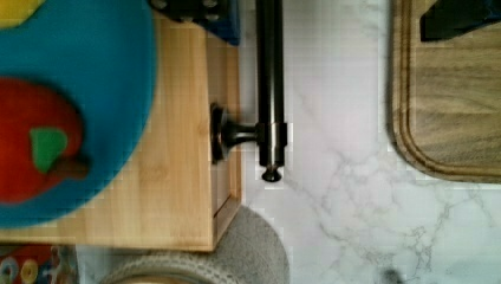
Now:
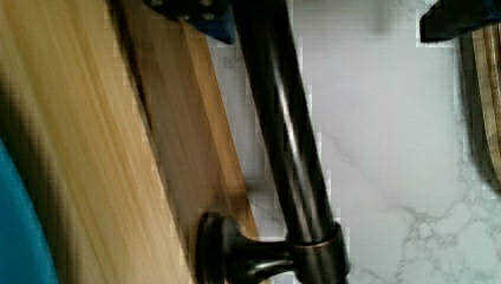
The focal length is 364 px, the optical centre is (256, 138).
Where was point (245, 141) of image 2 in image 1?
[246, 85]
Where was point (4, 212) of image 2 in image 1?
[136, 45]
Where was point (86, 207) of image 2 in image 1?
[167, 59]
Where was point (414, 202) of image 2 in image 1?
[344, 149]
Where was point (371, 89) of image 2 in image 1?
[332, 69]
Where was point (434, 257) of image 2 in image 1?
[350, 190]
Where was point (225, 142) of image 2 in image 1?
[234, 80]
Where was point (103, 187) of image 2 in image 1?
[178, 51]
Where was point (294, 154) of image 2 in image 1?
[271, 72]
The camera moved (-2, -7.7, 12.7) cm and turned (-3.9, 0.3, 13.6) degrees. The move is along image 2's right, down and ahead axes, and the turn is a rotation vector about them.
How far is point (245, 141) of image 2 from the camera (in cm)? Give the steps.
Match in image 1: (246, 85)
Lens distortion: small
With the camera's turn undone = (246, 85) rotated by (3.9, -0.3, -13.6) degrees = (229, 64)
Parallax in y = 64 - 141 = -77 px
Pixels from centre = 64 - 138 = -74 px
Depth = (focal length * move down - pixels from centre * move ahead) / parallax = (364 * (-7.7) - (-74) * 12.7) / (-77) = (-2802.8 - (-939.8)) / (-77) = -1863 / (-77) = 24.2 cm
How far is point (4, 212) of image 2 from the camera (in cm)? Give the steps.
Match in image 1: (136, 45)
Lens distortion: small
With the camera's turn undone = (136, 45) rotated by (3.9, -0.3, -13.6) degrees = (110, 50)
Parallax in y = 50 - 212 = -162 px
Pixels from centre = 50 - 138 = -88 px
Depth = (focal length * move down - pixels from centre * move ahead) / parallax = (364 * (-7.7) - (-88) * 12.7) / (-162) = (-2802.8 - (-1117.6)) / (-162) = -1685.2 / (-162) = 10.4 cm
